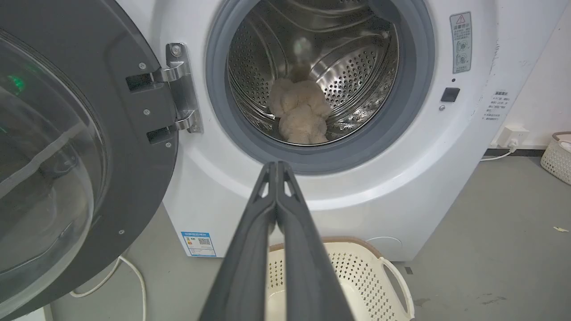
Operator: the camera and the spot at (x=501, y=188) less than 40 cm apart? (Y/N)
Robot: N
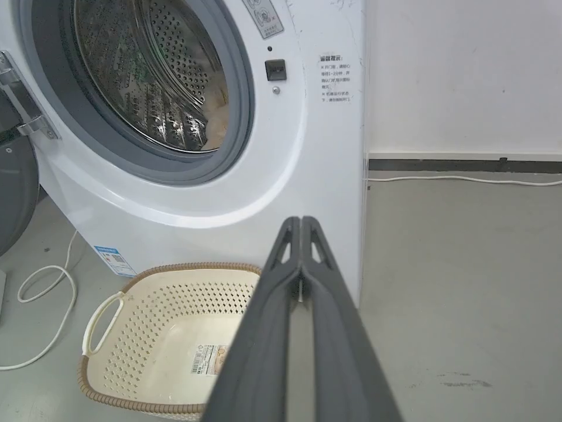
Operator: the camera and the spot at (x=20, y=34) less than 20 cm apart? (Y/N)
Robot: N
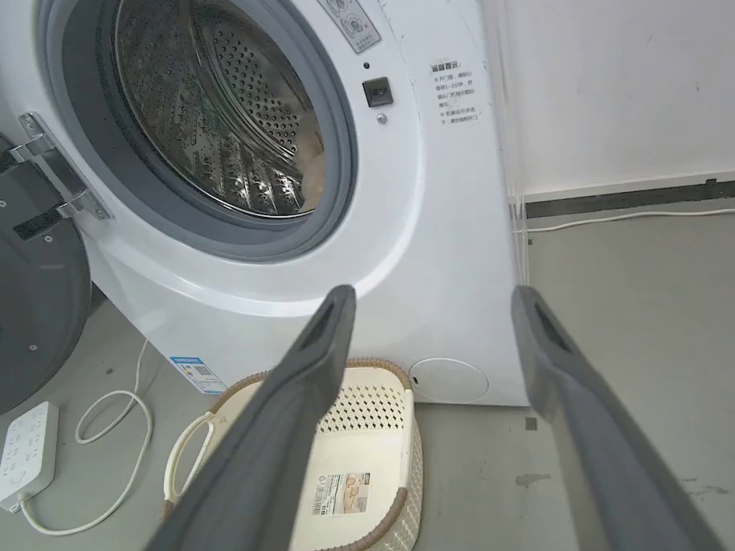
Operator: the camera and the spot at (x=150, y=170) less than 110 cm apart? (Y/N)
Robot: Y
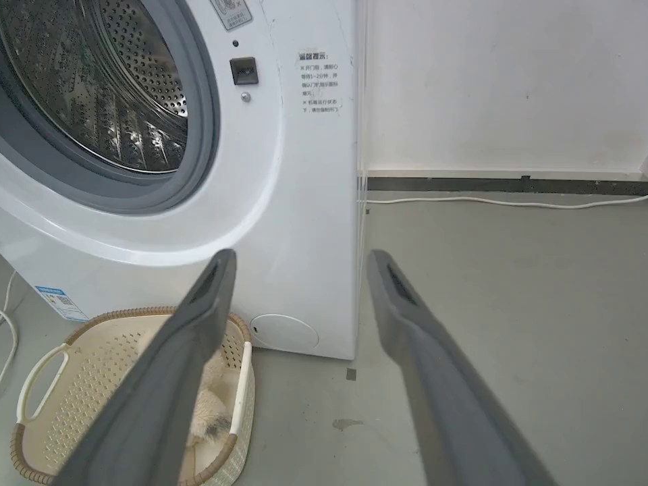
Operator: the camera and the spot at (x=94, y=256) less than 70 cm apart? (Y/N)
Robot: Y
